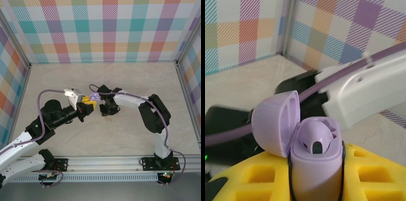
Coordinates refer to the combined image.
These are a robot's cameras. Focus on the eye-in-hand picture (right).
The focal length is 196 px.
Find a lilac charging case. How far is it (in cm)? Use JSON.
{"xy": [315, 166], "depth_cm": 6.6}
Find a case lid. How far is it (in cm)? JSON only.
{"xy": [275, 122], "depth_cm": 6.8}
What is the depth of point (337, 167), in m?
0.068
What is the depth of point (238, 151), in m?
0.219
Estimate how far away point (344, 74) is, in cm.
20.5
